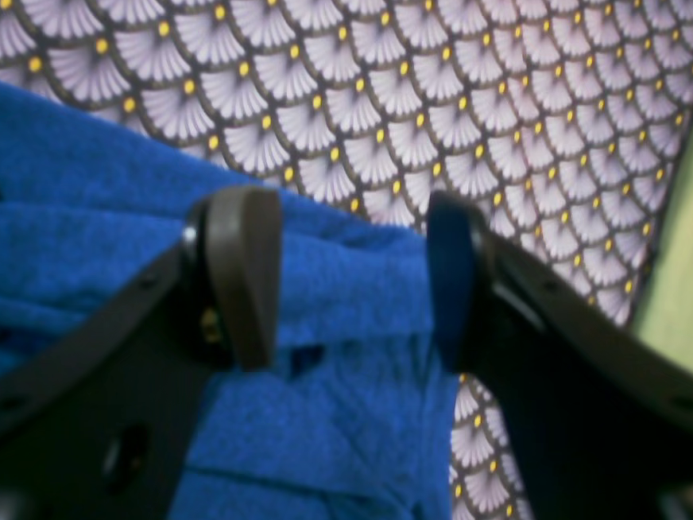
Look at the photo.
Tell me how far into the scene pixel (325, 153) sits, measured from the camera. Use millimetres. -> 222
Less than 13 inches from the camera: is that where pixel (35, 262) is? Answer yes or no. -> Yes.
